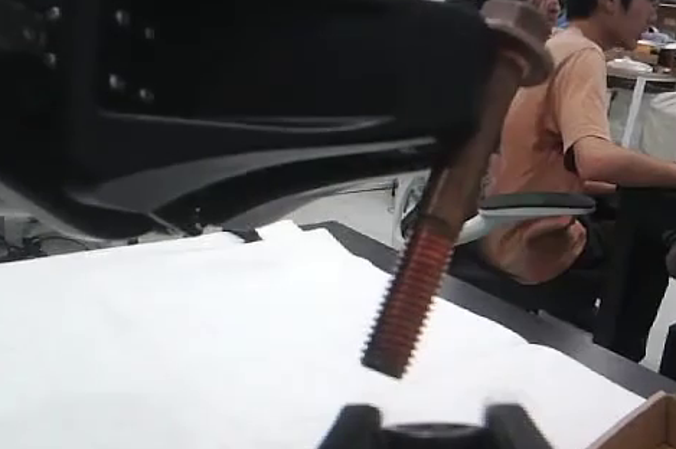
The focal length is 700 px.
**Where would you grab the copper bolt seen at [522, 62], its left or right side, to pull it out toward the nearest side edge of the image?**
right

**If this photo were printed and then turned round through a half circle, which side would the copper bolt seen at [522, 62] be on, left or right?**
left

